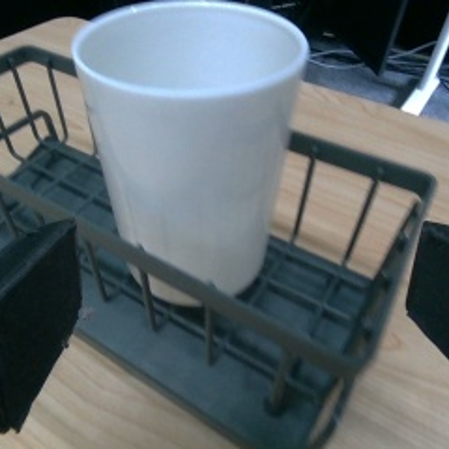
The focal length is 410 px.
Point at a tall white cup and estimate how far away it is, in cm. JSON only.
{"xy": [188, 64], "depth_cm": 16.5}
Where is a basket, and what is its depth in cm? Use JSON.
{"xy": [257, 358], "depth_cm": 18.5}
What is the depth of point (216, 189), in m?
0.13
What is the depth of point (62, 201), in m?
0.24
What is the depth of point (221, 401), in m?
0.18
